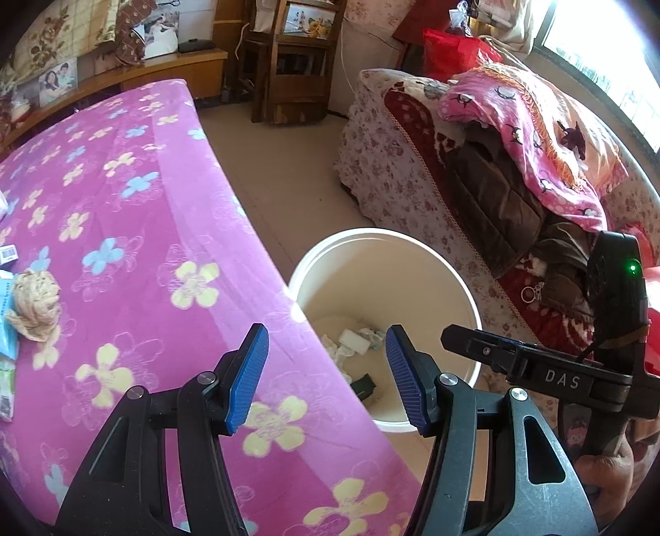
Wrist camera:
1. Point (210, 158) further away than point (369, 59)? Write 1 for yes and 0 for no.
0
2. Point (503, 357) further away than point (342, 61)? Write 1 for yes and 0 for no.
0
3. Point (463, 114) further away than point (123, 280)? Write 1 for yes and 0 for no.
1
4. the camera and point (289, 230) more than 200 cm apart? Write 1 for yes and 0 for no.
0
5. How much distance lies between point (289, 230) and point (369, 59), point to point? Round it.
~117 cm
